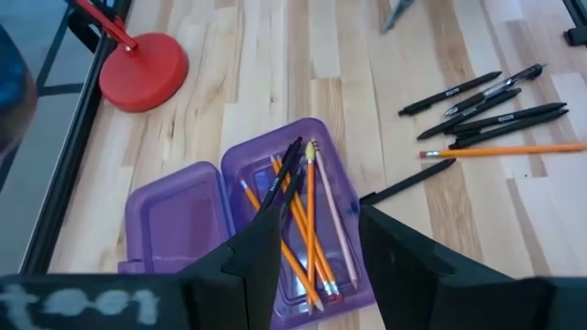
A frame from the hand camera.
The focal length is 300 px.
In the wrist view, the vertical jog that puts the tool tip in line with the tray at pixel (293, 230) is 0.13 m down.
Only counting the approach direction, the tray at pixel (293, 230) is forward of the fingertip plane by 0.21 m.
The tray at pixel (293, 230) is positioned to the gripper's left.
